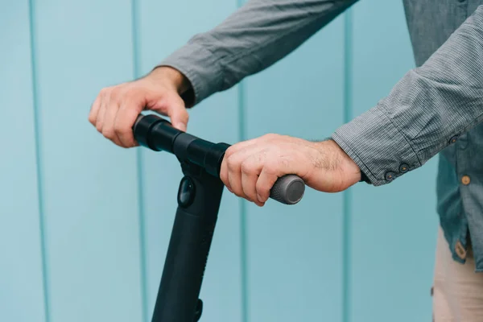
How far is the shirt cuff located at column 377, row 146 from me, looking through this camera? 106.2 cm.
